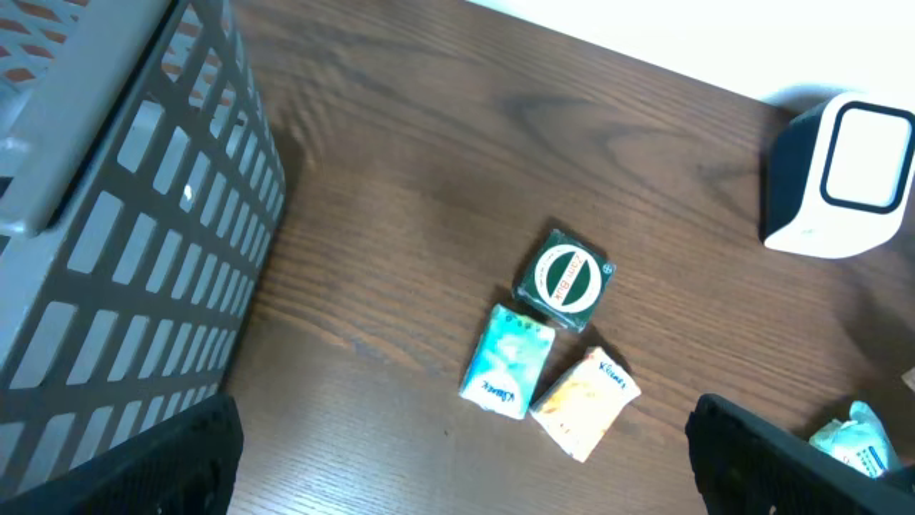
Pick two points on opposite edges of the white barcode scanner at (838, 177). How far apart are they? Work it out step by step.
Physical size ≈ 14.5 cm
Edge pixels: (830, 258), (848, 93)
Size in pixels = √((848 - 830)² + (258 - 93)²) = 166 px
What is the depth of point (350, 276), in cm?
38.6
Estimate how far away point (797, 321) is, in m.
0.42
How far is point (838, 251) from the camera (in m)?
0.42
